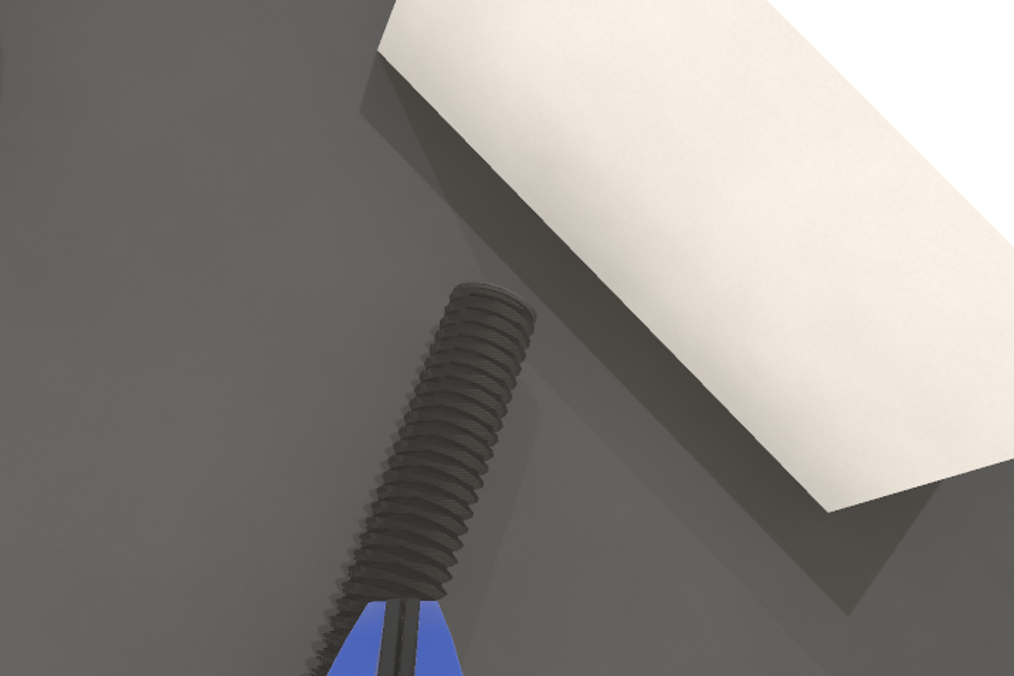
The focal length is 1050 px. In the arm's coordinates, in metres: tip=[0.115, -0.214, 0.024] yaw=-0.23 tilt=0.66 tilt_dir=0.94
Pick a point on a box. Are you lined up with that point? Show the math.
Box: at (789, 203)
Going straight down, the gripper lands at: (393, 619)
Offset right in the image: about 0.065 m
Offset up in the image: about 0.073 m
Image right, in the arm's axes = (cos(yaw), sin(yaw)) = (cos(-0.23), sin(-0.23)) = (0.974, -0.228)
Image up, in the arm's axes = (-sin(yaw), cos(yaw)) = (0.228, 0.974)
Move = offset right * image right + offset up * image up = 0.065 * (0.974, -0.228) + 0.073 * (0.228, 0.974) = (0.080, 0.056) m
Goal = tip + move = (0.115, -0.214) + (0.080, 0.056) = (0.195, -0.158) m
Distance to move = sqrt(0.080^2 + 0.056^2) = 0.098 m
Lined up (within 0.02 m)? 0.098 >= 0.02, so no
